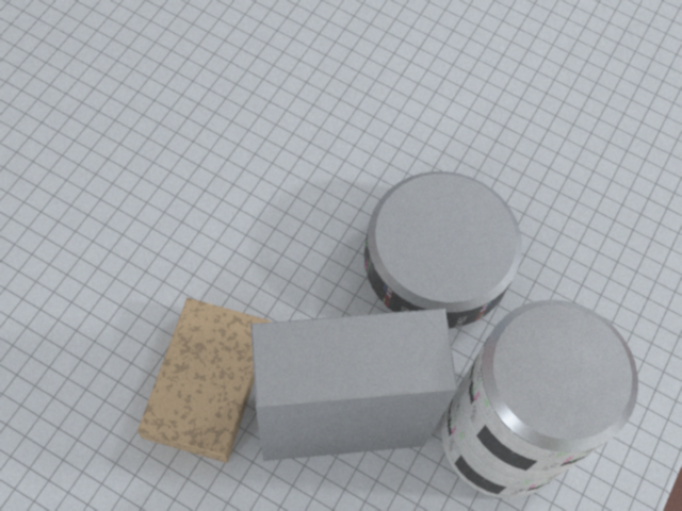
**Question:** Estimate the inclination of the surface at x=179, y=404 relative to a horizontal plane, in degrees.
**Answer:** 0°

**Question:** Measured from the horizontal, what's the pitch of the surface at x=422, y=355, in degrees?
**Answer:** 0°

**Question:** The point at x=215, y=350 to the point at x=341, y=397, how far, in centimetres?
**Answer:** 12.3 cm

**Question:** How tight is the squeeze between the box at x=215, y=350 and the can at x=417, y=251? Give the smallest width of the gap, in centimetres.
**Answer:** 6.1 cm

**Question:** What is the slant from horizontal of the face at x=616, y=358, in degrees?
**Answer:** 0°

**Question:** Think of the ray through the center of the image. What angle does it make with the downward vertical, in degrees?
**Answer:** 24°

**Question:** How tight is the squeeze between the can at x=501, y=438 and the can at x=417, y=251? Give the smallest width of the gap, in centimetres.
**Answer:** 3.0 cm

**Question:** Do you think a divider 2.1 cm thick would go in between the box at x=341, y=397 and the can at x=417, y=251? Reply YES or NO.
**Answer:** YES

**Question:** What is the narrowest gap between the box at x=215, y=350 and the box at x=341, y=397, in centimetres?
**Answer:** 0.4 cm

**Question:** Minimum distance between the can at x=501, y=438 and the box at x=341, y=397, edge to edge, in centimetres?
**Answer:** 1.0 cm

